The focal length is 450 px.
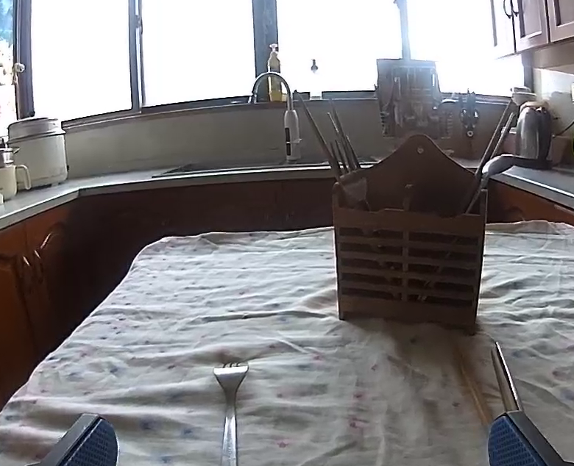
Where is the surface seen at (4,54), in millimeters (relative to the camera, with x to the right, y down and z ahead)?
(-1483, -989, 1941)

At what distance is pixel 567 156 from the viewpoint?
5.342ft

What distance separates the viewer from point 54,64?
214.5 centimetres

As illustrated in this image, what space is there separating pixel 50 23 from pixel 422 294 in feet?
8.316

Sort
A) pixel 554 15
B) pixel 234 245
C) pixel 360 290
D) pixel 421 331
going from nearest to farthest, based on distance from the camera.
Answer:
pixel 421 331
pixel 360 290
pixel 234 245
pixel 554 15

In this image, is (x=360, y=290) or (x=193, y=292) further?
(x=193, y=292)

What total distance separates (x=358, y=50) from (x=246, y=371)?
2.021m

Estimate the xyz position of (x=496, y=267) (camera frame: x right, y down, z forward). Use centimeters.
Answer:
(29.5, 4.3, 59.4)

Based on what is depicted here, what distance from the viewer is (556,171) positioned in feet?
4.562

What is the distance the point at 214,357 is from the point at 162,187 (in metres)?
1.188

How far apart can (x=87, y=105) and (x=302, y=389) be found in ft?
7.532

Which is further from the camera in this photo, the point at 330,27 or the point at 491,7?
the point at 330,27

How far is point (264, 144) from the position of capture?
200.5 cm

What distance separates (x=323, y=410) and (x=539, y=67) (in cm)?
226.1

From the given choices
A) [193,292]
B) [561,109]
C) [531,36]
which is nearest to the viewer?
[193,292]

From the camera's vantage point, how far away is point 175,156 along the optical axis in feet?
6.736

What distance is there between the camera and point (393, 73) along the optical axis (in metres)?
1.749

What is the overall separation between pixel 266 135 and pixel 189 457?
1.830 metres

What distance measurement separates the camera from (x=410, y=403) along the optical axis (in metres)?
0.303

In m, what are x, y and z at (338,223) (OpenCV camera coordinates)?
(0.050, -0.010, 0.442)

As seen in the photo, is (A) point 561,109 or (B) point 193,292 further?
(A) point 561,109

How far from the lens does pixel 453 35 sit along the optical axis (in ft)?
6.638

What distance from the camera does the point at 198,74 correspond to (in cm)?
215.7
